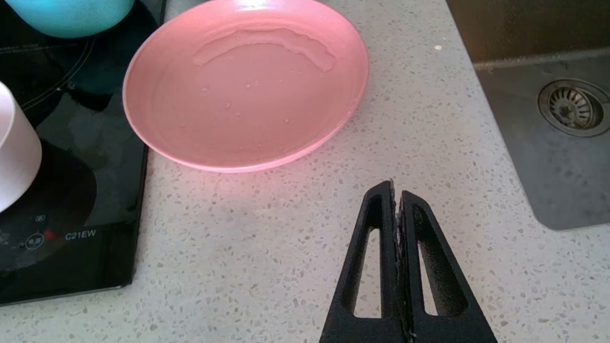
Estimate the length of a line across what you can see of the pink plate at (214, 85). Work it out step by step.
True size ≈ 19.9 cm
Opposite edges: (123, 97), (368, 67)
Size in the image = √((368 − 123)² + (97 − 67)²) = 247 px
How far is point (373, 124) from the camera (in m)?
0.330
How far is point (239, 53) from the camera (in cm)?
38.1
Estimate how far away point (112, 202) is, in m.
0.309
